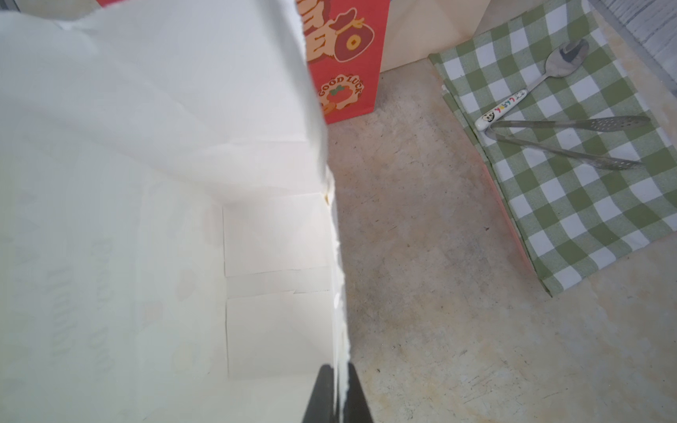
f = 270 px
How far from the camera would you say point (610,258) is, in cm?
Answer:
30.5 centimeters
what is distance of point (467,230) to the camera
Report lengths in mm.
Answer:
333 millimeters
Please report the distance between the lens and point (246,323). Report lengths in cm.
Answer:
28.3 centimeters
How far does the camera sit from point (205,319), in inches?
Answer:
10.0 inches
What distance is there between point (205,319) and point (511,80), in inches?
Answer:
17.9 inches
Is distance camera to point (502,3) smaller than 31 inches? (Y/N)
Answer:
Y
